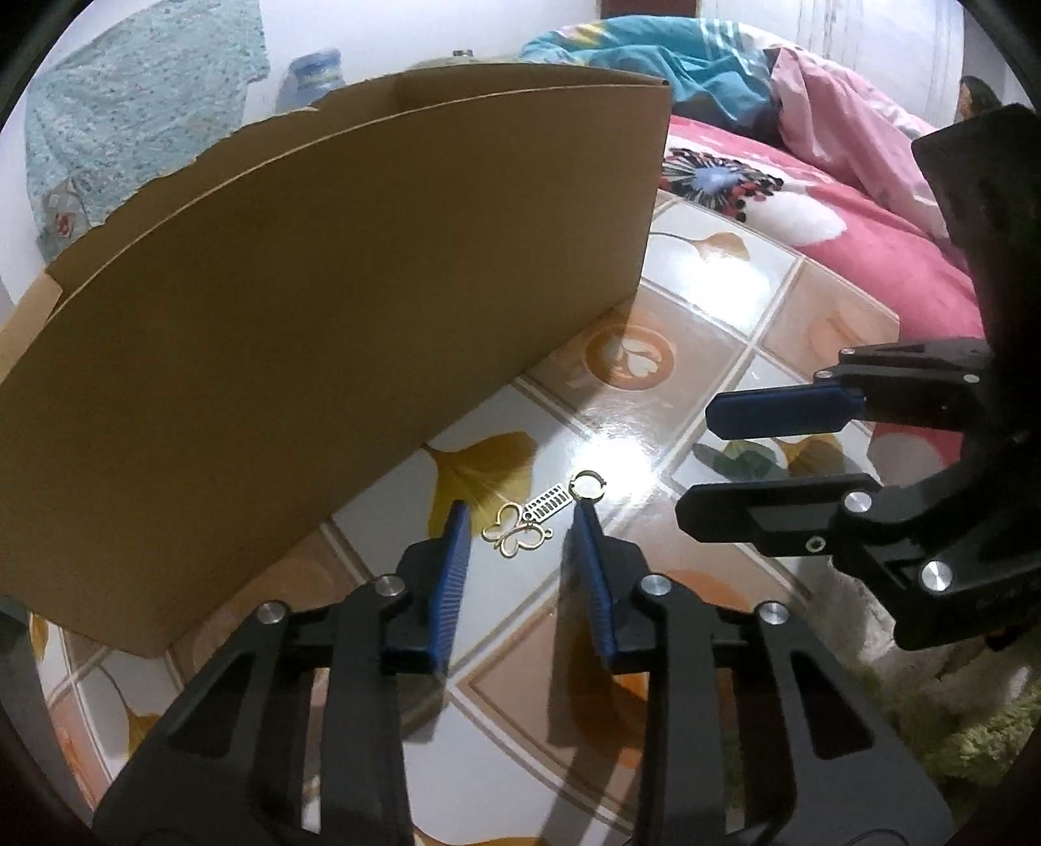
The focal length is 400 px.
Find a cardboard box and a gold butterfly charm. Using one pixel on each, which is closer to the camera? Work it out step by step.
Cardboard box: pixel (294, 306), depth ~ 7.3 cm
Gold butterfly charm: pixel (504, 539), depth ~ 12.6 cm
Depths: 7.3 < 12.6
Closer to the camera: cardboard box
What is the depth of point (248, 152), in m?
0.169
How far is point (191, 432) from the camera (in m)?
0.068
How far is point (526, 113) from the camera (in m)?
0.081
